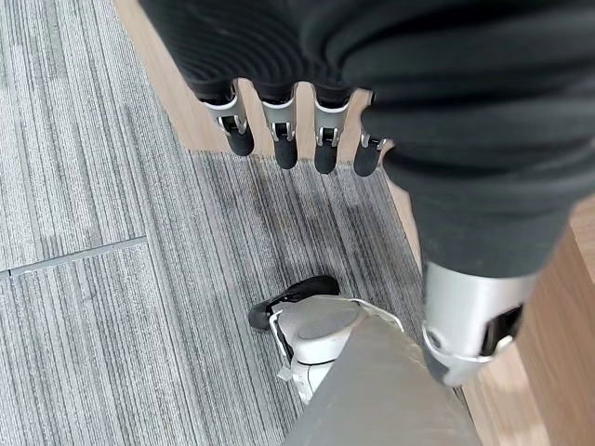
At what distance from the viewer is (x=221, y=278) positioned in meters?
0.56

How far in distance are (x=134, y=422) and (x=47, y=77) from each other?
2.228 feet

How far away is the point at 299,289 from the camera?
563mm

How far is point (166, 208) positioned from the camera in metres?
0.57

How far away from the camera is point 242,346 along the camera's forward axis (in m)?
0.54

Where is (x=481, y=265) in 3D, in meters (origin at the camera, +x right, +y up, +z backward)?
(0.035, -0.005, -0.058)

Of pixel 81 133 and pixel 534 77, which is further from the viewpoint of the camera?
pixel 81 133

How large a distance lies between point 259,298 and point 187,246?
0.561 ft

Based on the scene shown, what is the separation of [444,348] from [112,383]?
1.970ft

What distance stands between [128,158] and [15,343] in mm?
373

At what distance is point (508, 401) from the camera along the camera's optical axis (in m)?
0.54

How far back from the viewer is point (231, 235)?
22.78 inches

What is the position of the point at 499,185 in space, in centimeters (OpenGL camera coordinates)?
(3.2, 0.9, -4.8)

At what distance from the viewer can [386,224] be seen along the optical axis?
0.63 metres

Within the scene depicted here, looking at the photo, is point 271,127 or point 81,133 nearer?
point 271,127

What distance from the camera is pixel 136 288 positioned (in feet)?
1.76

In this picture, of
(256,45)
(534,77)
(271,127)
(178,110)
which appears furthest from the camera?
(178,110)

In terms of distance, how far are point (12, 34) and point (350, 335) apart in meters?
0.89

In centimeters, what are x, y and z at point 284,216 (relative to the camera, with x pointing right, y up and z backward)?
(-3.8, 4.6, -60.2)

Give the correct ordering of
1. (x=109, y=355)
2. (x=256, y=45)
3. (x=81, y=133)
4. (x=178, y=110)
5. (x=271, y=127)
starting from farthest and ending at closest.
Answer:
(x=81, y=133) → (x=109, y=355) → (x=178, y=110) → (x=271, y=127) → (x=256, y=45)

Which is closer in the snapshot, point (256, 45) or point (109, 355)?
point (256, 45)

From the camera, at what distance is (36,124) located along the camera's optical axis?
22.33 inches

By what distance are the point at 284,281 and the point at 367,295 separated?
172 mm
